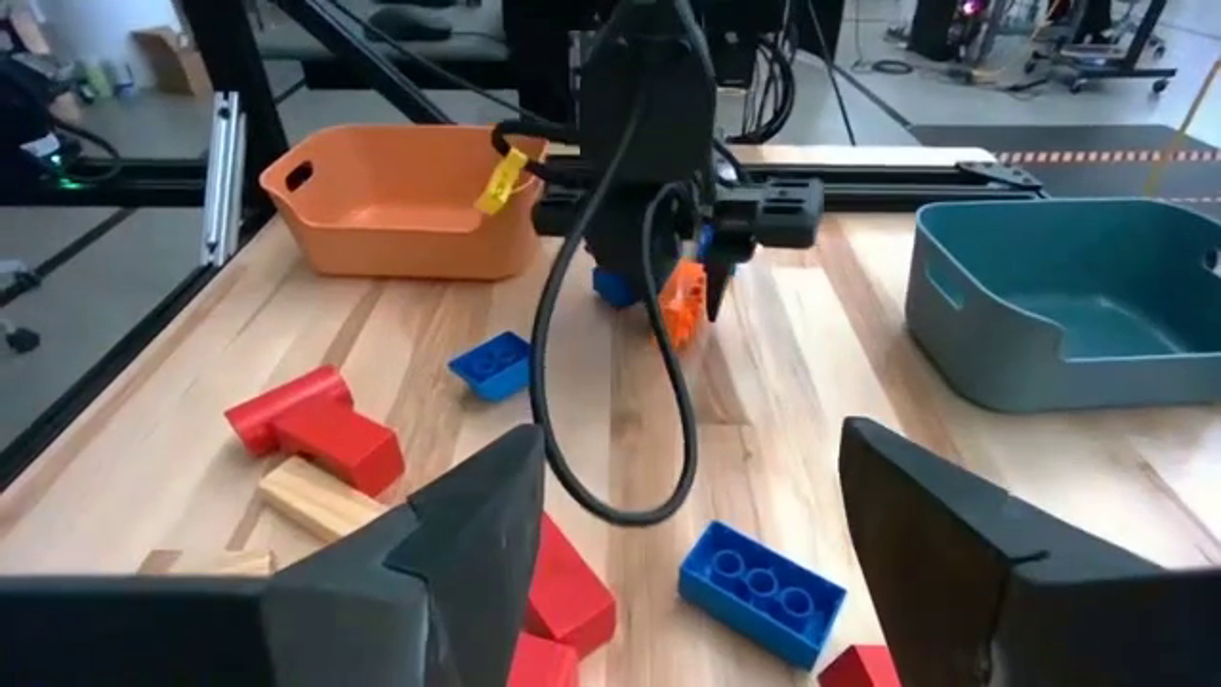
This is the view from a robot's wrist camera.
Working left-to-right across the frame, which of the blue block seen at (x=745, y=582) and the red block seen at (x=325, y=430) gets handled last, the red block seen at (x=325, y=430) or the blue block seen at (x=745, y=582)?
The blue block.
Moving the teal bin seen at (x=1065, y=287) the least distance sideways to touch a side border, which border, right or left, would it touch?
Right.
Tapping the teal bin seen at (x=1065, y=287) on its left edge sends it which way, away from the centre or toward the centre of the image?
Away from the centre.
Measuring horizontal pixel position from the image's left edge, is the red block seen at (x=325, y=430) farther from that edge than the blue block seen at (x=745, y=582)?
No.
